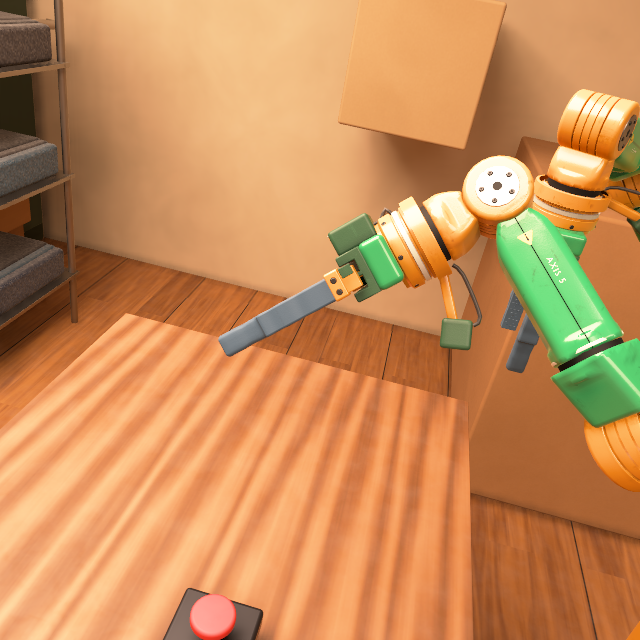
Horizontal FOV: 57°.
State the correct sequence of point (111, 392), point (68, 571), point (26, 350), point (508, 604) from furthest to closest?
point (26, 350), point (508, 604), point (111, 392), point (68, 571)

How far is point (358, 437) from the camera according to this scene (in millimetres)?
973

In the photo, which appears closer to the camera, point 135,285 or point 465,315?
point 465,315

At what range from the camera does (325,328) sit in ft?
8.988

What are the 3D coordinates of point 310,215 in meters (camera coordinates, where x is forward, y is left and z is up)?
(2.704, 0.044, 0.483)

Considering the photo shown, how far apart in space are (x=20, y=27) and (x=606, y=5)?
1.972 m

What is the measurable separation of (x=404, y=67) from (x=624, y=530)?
1627 mm

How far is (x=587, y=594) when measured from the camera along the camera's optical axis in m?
1.692

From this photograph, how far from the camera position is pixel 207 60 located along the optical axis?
2477 millimetres

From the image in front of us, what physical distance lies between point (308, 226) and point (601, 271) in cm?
147.5

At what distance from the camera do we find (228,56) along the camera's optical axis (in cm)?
245.2

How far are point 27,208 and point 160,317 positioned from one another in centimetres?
79.2

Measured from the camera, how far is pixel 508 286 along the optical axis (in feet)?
5.971

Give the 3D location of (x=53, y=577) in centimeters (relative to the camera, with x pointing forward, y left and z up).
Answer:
(67.5, 30.8, -29.7)

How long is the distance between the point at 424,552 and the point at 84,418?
54.3cm

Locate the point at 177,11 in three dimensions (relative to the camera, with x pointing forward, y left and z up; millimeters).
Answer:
(2411, 587, 1271)

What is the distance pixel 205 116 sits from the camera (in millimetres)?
2590

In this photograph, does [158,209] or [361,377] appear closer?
[361,377]

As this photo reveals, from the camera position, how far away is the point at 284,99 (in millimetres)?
2486

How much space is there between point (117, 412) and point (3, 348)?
5.114ft

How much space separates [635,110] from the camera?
19.67 inches

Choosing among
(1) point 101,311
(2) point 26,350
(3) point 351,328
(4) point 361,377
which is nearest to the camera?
(4) point 361,377

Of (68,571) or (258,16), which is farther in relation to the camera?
(258,16)
